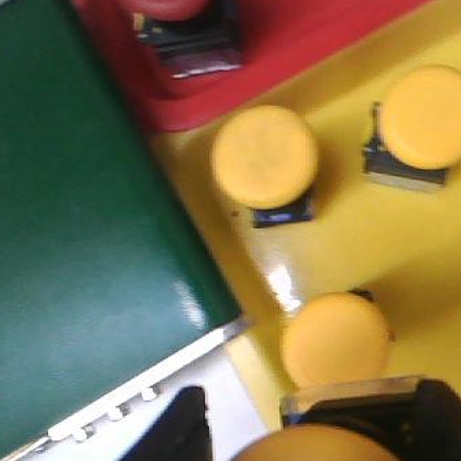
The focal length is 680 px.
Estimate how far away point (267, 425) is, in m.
0.28
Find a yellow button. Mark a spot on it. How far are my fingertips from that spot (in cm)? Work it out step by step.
Where the fingertips would meet: at (327, 438), depth ≈ 11.7 cm
Yellow button: at (266, 145), depth ≈ 24.4 cm
Forward = object depth - fingertip depth = 24.4 - 11.7 = 12.7 cm
Right of the fingertips ≈ -1.9 cm
Down from the fingertips ≈ -7.1 cm
Distance = √(forward² + right² + down²) = √(12.7² + (-1.9)² + (-7.1)²) = 14.7 cm
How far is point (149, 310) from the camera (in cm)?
24.9
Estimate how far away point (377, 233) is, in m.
0.32
